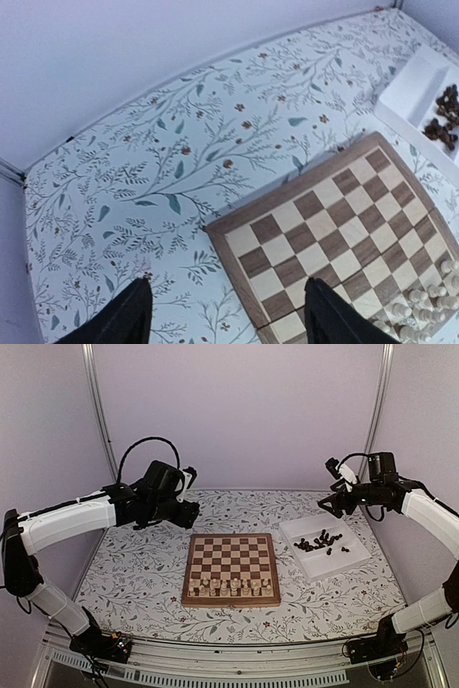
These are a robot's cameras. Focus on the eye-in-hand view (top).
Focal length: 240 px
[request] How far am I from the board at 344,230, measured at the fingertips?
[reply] 22.6 cm from the fingertips.
